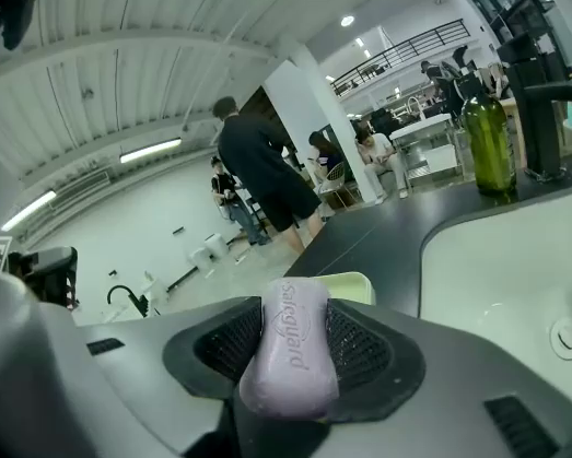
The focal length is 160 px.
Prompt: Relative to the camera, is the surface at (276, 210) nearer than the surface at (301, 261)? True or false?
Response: False

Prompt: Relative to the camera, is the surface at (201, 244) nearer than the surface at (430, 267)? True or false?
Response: False

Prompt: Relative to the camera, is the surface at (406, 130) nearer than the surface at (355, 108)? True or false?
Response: True

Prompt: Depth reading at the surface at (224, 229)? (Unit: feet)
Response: 14.7

